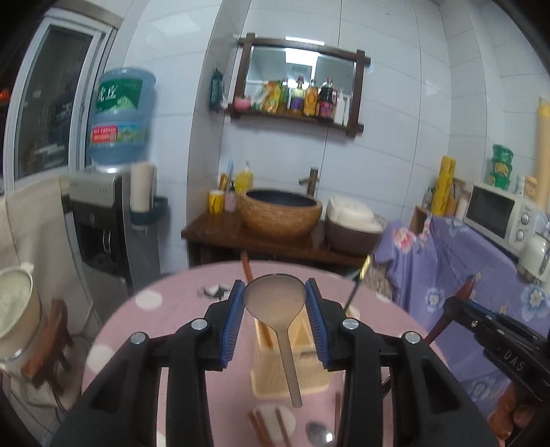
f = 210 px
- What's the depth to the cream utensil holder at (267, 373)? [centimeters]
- approx. 23.0 cm
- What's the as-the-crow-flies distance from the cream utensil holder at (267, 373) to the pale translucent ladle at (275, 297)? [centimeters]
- approx. 19.1 cm
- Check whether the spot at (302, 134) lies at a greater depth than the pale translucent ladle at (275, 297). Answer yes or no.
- yes
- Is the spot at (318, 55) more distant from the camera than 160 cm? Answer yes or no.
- no
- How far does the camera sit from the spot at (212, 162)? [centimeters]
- approx. 106.2 cm
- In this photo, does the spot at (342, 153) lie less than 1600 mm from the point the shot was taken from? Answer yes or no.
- yes
